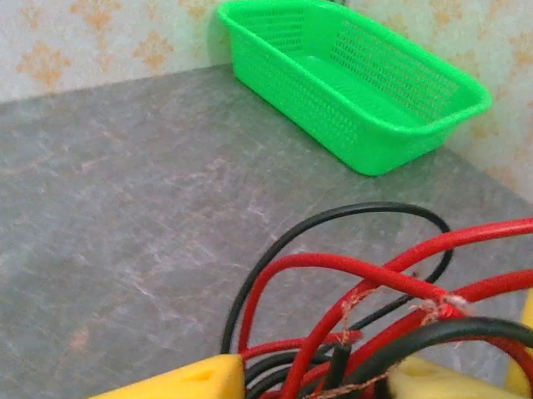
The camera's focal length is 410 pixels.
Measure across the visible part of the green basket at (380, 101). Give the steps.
Real size ≈ 35.5 cm
Edge pixels: (218, 13), (443, 140)
Size in the image = √((443 - 218)² + (140 - 13)²) = 258 px
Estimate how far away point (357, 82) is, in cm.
71.2
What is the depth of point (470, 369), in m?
0.362
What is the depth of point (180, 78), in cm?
60.7
